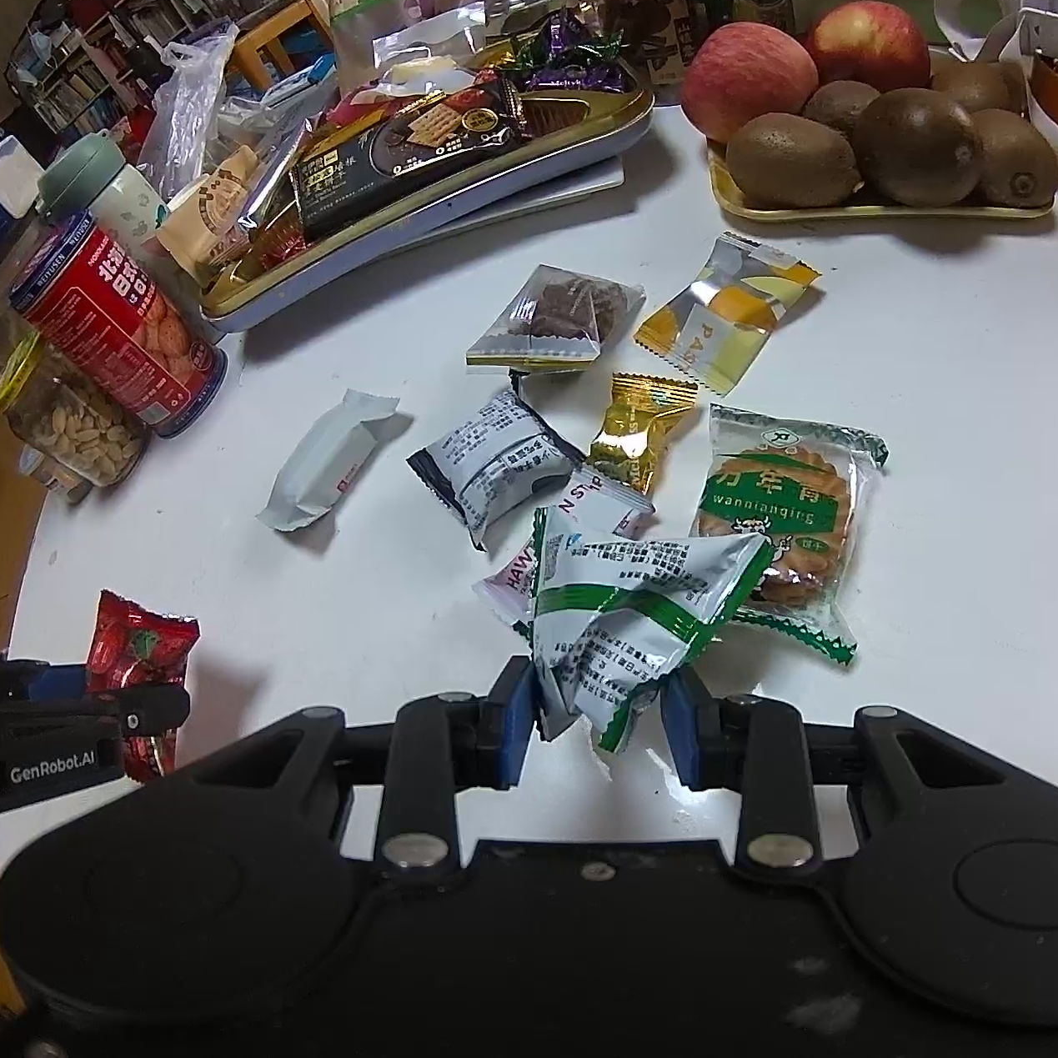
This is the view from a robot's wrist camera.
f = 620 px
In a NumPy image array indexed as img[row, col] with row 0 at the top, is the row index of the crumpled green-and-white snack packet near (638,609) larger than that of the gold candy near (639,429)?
Yes
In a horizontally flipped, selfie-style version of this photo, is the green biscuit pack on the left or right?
Left
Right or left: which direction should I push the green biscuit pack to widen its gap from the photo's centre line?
Right
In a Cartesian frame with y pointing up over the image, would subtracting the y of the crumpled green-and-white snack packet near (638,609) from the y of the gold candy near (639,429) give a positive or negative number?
Positive
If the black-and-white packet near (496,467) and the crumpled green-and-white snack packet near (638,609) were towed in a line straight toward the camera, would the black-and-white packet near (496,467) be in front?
No
